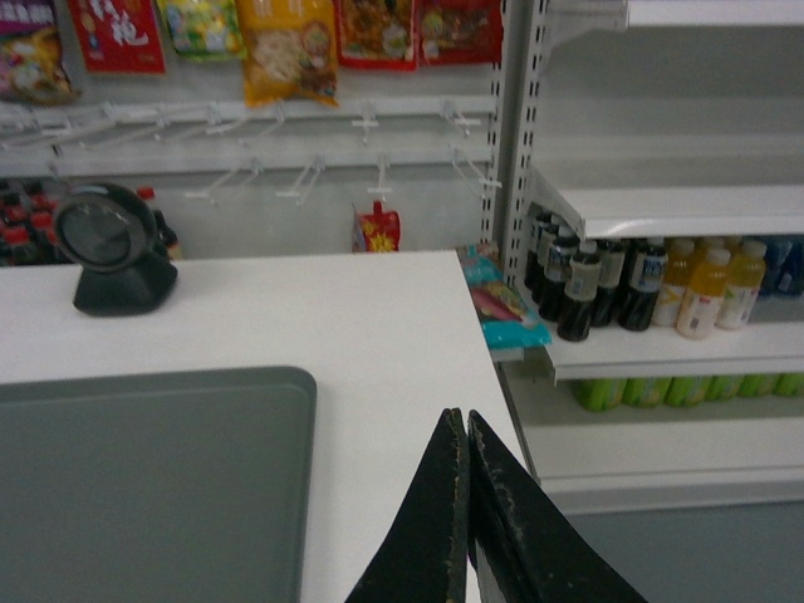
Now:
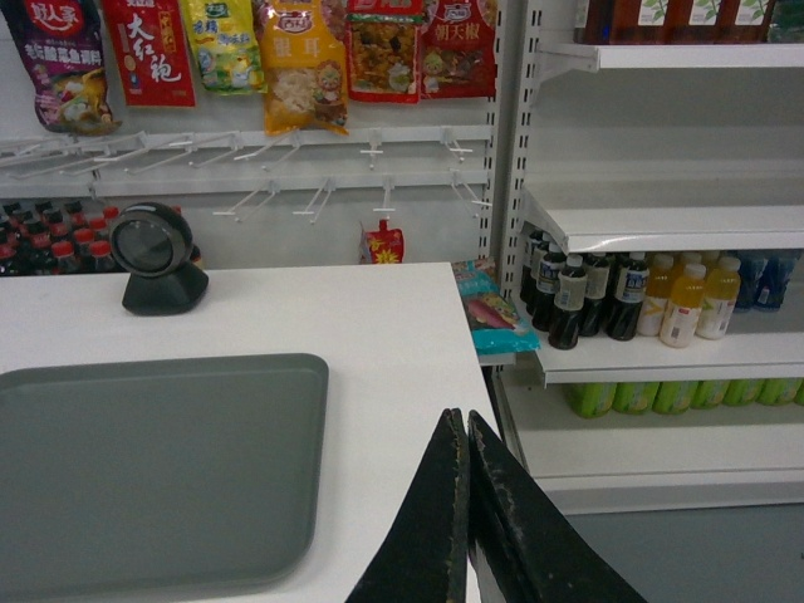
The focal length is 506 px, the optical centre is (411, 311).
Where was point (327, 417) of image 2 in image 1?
[315, 448]
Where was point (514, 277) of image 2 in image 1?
[518, 262]
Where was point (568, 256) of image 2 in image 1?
[582, 242]
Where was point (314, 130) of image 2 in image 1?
[300, 100]
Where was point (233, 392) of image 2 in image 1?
[201, 415]
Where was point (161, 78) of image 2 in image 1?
[125, 40]
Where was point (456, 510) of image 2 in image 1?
on the gripper
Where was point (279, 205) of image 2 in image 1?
[262, 185]
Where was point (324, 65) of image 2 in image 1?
[310, 27]
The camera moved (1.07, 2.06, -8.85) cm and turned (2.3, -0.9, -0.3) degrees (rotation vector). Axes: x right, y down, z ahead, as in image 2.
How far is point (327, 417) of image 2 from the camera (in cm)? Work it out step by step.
In image 1: (315, 448)
Lens distortion: small
Corrected for the turn = (315, 448) rotated by (-2.3, 0.9, 0.3) degrees = (321, 469)
Disparity in y = 469 - 417 = 52 px
Pixels from centre = 469 - 311 = 158 px
Depth = (focal length × move down - pixels from centre × move ahead) / disparity = (506 × 2.06 - 158 × (-8.85)) / 52 = (1042.36 - (-1398.3)) / 52 = 2440.66 / 52 = 46.9 cm
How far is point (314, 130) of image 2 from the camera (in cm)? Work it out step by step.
In image 1: (300, 100)
Lens distortion: small
Corrected for the turn = (300, 100) rotated by (-2.3, 0.9, 0.3) degrees = (311, 124)
Disparity in y = 124 - 130 = -6 px, too small to triangulate
Estimated depth ≈ 105.8 cm
